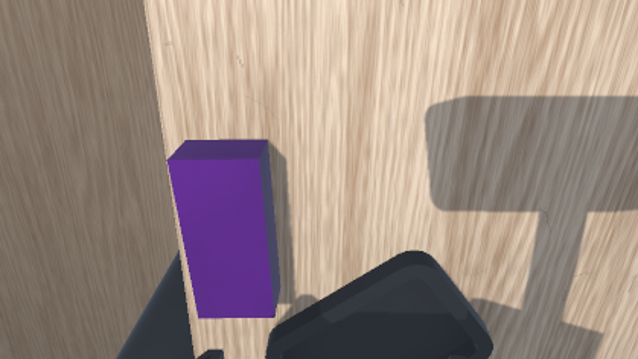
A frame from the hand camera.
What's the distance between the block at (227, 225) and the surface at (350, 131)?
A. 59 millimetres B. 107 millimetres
A
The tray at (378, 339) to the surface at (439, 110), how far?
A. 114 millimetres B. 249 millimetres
A
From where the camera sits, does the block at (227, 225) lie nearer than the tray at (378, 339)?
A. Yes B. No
A
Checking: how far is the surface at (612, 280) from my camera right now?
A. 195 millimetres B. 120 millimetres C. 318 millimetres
A
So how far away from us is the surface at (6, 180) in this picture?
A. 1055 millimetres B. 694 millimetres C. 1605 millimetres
A
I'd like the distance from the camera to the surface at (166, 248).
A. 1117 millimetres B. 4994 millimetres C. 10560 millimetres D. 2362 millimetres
A
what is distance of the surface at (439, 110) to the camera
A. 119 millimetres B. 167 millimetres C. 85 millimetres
B
